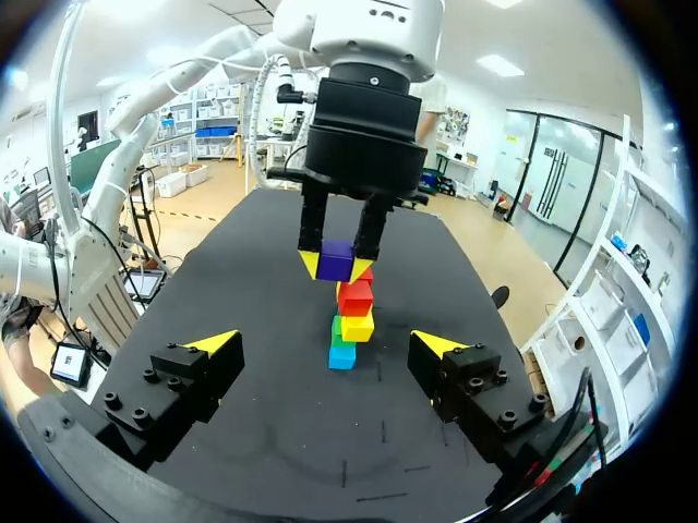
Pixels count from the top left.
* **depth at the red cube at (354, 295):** 23 centimetres
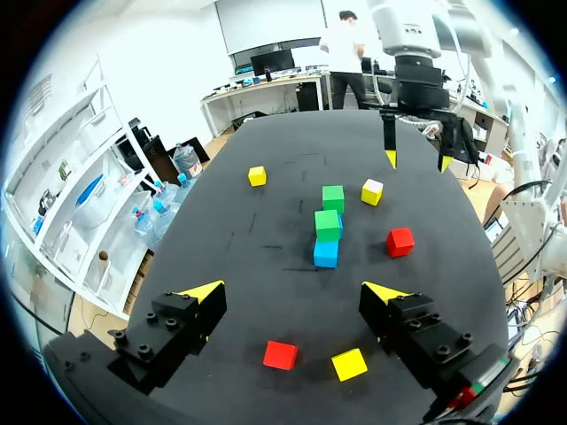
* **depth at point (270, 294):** 24 centimetres
